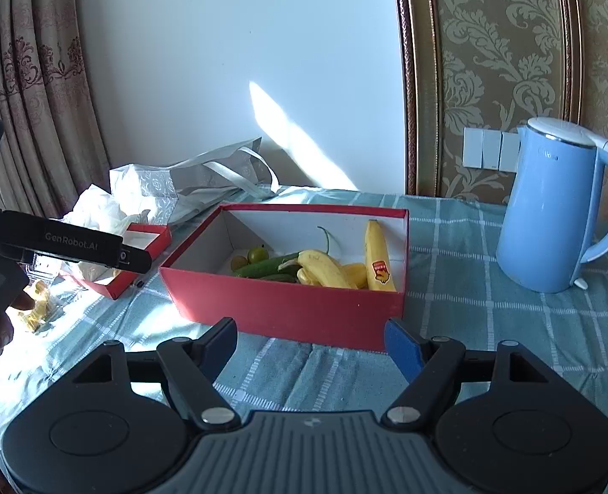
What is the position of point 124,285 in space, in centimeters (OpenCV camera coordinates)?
(-32.7, 7.0, 50.8)

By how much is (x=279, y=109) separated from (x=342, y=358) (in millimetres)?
710

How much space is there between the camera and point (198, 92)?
2.898ft

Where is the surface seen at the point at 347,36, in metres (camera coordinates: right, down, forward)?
(0.101, -0.508, 0.636)

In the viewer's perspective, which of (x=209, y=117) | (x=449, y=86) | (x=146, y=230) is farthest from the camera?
(x=209, y=117)

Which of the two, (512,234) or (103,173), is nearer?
(512,234)

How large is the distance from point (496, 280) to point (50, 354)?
0.733 meters

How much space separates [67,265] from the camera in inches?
20.73

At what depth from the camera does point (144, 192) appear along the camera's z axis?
2.221ft

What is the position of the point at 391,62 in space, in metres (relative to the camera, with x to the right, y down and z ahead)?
(0.203, -0.435, 0.635)

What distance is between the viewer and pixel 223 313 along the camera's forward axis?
15.43 inches

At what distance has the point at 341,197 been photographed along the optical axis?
2.238 feet

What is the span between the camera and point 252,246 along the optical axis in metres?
0.553

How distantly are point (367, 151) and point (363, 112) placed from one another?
10.6cm

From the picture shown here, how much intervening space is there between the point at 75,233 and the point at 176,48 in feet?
3.151

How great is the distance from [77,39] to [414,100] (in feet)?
4.455

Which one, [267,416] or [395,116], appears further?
[395,116]

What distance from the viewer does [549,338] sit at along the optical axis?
11.85 inches

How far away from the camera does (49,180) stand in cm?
90.1

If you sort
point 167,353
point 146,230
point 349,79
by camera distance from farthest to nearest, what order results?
point 349,79 > point 146,230 > point 167,353

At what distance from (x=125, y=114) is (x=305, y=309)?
1.167 meters

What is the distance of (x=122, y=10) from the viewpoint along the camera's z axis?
0.770m

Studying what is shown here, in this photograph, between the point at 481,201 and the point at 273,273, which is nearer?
the point at 273,273
